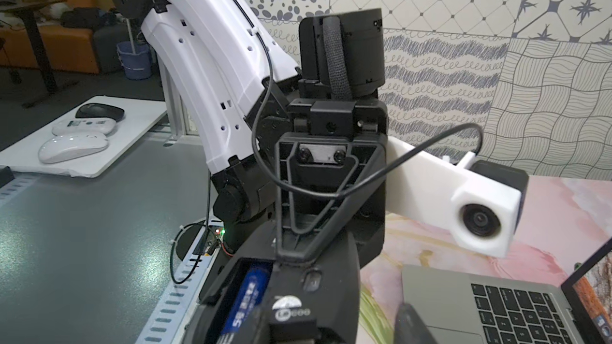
Which statement about distance from the camera is false: the upturned black mouse at (334,272) is nearer or the laptop at (523,333) is nearer?
the laptop is nearer

Is the claim 'the laptop at (523,333) is nearer the camera than the upturned black mouse at (334,272)' false?
yes

If a text caption were centered exactly between the laptop at (523,333) and the upturned black mouse at (334,272), on which side of the caption would the upturned black mouse at (334,272) be: right or left?
left

If a vertical line swept across the image from right to left, which would it hit last: the upturned black mouse at (334,272) or the laptop at (523,333)?
the upturned black mouse

